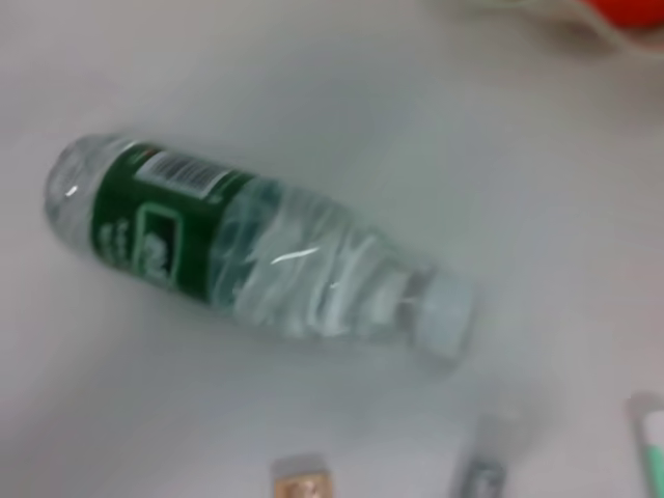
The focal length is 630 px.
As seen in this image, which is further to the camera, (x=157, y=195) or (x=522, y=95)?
(x=522, y=95)

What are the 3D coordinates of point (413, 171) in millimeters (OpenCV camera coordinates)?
(35, -37, 296)

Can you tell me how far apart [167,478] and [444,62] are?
232 mm

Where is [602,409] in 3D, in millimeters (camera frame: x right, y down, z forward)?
(103, 62, 247)

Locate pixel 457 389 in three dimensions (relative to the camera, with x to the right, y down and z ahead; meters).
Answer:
(0.049, 0.057, 0.259)

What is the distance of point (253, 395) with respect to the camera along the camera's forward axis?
0.274 m

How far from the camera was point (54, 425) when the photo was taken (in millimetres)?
287

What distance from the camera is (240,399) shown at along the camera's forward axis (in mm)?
275

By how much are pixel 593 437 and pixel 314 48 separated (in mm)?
228

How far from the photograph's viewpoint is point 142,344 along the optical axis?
292 mm

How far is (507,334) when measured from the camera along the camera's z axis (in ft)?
0.862

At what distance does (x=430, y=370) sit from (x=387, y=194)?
0.084 metres

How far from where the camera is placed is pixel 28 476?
0.281m

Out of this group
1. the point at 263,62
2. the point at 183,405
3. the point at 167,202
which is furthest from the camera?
the point at 263,62

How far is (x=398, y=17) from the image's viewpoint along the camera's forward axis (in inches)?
12.91

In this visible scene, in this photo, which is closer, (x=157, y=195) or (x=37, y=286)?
(x=157, y=195)

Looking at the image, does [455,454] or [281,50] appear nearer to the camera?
[455,454]

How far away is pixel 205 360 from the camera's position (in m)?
0.284

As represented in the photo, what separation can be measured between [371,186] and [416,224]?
2.9cm

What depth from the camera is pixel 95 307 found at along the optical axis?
0.304 metres

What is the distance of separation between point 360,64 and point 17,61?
203mm

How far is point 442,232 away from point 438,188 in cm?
2.2

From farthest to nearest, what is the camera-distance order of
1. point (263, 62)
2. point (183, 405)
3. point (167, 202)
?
point (263, 62) > point (183, 405) > point (167, 202)
